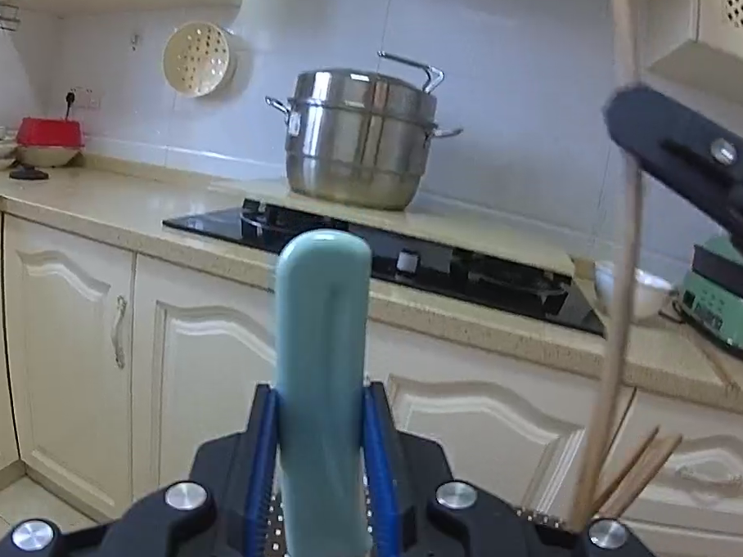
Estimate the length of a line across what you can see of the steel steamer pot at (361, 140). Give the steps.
Physical size ≈ 31.0 cm
Edges: (285, 159), (435, 119)
Size in pixels = √((435 - 285)² + (159 - 119)²) = 155 px
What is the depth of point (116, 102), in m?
1.539
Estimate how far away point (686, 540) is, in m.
0.599
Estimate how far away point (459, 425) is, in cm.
72.3
